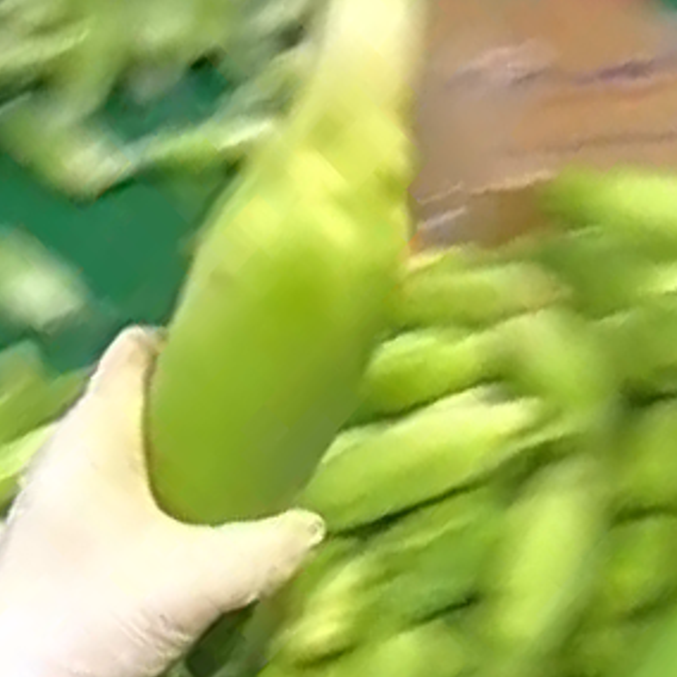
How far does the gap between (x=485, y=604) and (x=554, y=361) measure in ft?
0.73

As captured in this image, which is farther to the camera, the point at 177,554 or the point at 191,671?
the point at 191,671

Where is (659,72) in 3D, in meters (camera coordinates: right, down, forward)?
(0.342, -0.281, 1.518)

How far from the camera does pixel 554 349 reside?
1095mm

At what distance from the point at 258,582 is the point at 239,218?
0.357ft

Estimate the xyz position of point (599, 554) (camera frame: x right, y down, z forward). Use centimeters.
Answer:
(17.7, 14.6, 93.3)

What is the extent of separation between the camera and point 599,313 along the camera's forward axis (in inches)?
42.62

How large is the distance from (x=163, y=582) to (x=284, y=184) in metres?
0.12

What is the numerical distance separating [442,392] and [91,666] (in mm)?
751

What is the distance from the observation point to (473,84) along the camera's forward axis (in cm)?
144.2

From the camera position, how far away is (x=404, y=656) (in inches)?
38.96

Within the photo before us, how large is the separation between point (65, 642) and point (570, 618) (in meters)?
0.59

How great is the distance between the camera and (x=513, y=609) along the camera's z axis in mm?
933

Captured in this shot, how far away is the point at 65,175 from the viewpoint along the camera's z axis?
1641 mm

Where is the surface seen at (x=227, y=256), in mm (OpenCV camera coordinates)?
(-31, -23, 393)

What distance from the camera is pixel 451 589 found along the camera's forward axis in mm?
980

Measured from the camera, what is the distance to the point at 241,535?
414 mm

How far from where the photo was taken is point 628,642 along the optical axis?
2.900 feet

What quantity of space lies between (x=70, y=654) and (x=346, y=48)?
7.15 inches
